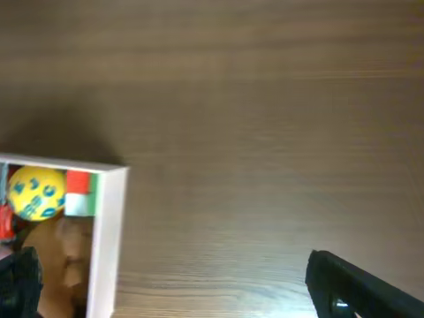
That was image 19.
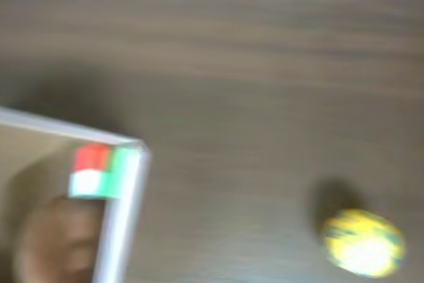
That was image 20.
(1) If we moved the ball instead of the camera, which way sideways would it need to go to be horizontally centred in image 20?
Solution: Left
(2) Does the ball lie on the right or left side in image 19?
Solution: Left
